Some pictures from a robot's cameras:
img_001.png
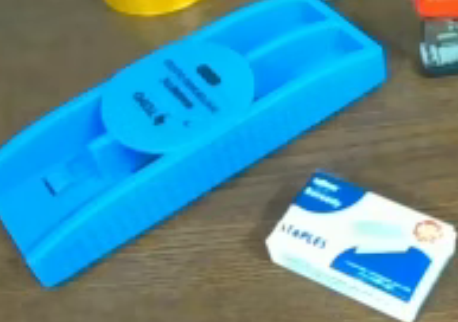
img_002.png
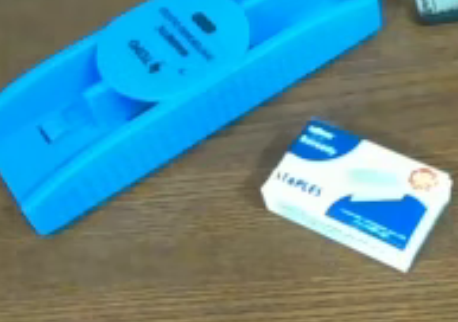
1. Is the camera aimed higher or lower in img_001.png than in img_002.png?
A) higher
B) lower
A)
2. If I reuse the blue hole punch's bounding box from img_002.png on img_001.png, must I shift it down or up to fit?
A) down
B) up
A)
